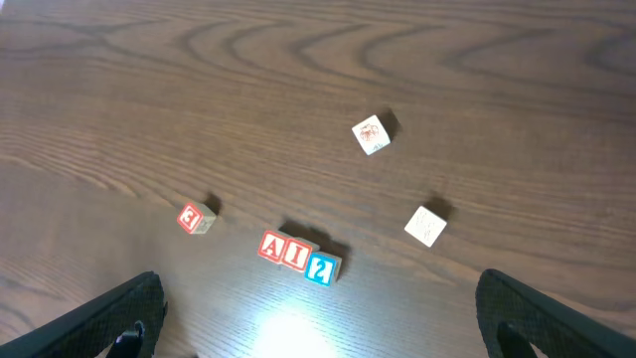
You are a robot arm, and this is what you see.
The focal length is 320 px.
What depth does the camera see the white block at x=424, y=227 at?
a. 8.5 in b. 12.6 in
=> b
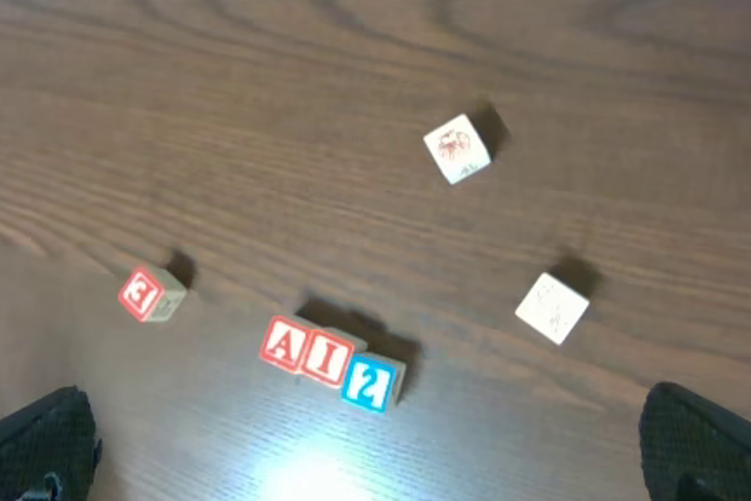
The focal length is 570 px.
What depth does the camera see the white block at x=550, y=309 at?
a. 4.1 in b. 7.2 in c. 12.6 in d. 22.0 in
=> c
